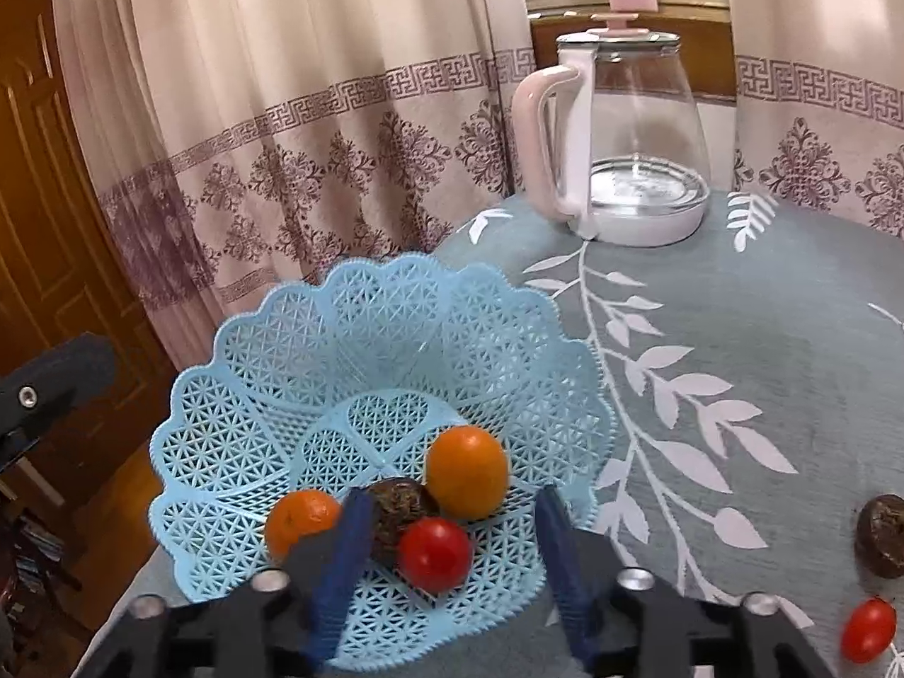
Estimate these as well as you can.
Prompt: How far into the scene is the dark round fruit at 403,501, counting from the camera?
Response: It's 7.2 in away.

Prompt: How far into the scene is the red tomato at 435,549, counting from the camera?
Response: It's 6.0 in away.

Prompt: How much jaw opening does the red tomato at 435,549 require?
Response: Looks like 1.1 in.

